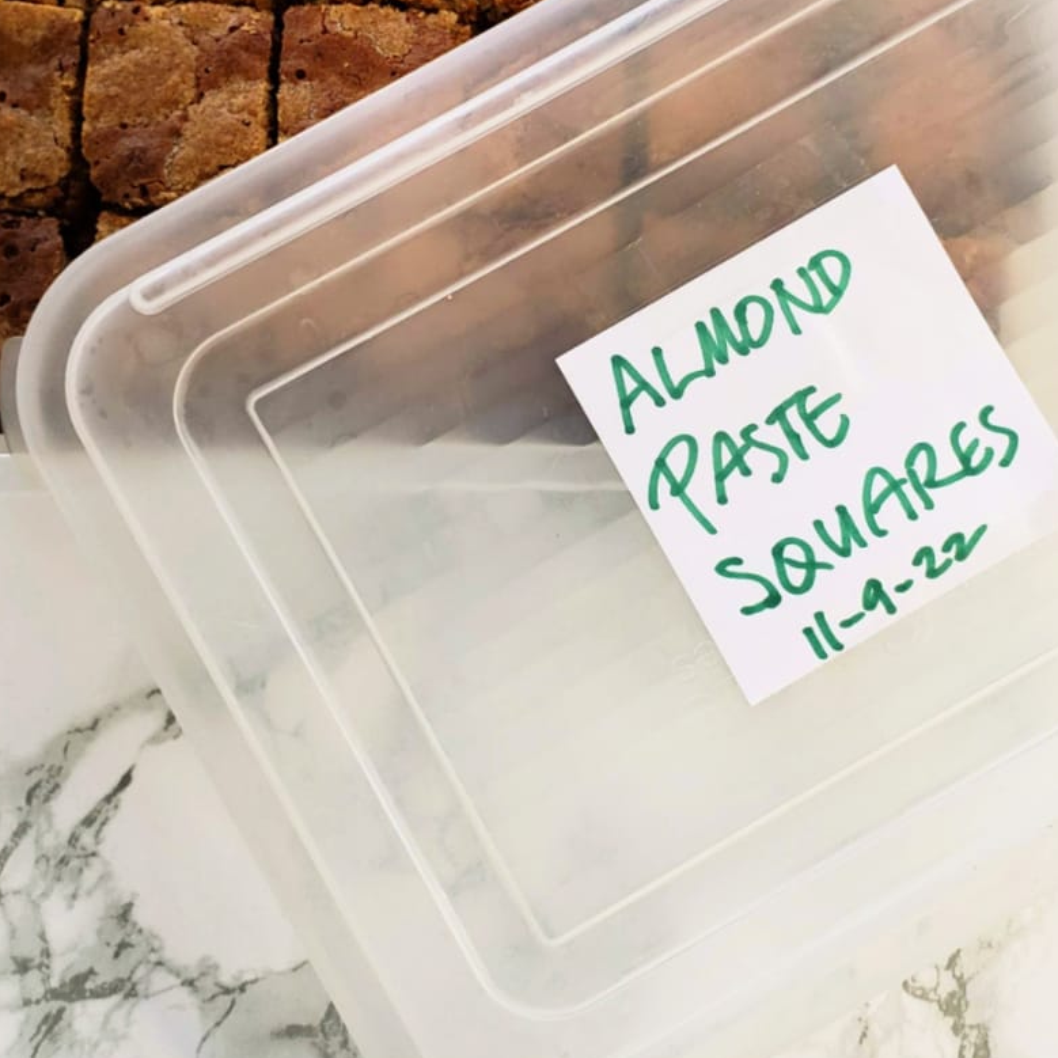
Operator: From this photo, how wide is the white paper label near (823, 432)? Use centimetres. Just the number.
Robot: 7.9
Operator: What is the distance between the camera and the white paper label near (823, 432)? Use centimetres. Just the number.
Robot: 44.3
